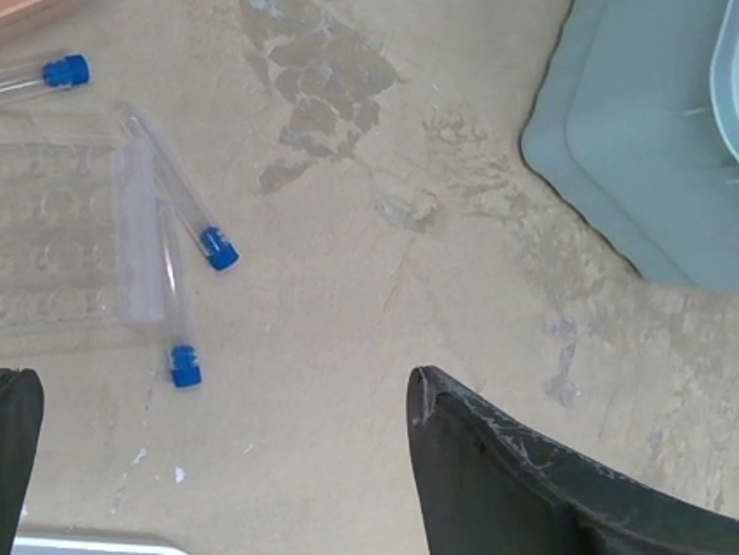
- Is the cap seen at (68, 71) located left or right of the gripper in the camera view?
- left
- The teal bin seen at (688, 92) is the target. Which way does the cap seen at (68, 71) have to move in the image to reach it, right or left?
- right
